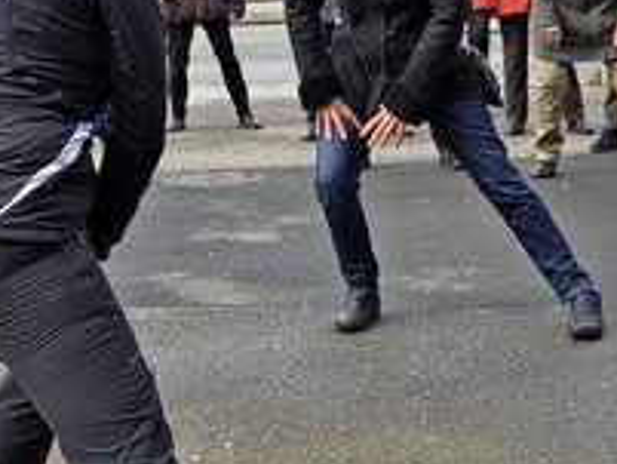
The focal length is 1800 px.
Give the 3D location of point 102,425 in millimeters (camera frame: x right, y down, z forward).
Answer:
(-381, 358, 3321)

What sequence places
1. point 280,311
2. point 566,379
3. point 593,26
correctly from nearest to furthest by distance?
1. point 566,379
2. point 280,311
3. point 593,26

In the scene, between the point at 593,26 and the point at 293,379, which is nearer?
the point at 293,379

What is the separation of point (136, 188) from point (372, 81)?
2.71 meters

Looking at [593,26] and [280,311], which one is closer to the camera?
[280,311]

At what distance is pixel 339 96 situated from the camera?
6333 millimetres

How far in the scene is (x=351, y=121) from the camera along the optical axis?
6297 millimetres

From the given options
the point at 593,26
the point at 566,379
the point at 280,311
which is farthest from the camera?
the point at 593,26

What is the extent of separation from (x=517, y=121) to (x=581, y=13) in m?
1.79

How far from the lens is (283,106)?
13.9 m

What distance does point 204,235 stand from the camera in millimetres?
8565

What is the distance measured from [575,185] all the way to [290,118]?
12.4 ft

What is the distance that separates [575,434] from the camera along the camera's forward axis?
5281mm

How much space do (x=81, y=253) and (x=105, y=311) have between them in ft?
0.43

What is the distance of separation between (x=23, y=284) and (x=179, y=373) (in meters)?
2.74

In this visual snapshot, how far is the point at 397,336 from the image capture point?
255 inches

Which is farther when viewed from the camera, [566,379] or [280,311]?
[280,311]

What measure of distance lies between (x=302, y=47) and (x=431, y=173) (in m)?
3.84

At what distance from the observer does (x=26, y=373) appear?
3383mm

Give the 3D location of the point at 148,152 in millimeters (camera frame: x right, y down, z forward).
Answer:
(-322, -161, 3614)

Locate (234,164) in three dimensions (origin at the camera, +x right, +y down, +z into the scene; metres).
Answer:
(-0.44, -0.40, 10.75)

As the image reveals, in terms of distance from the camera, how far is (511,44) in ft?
38.2

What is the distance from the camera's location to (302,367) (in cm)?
608
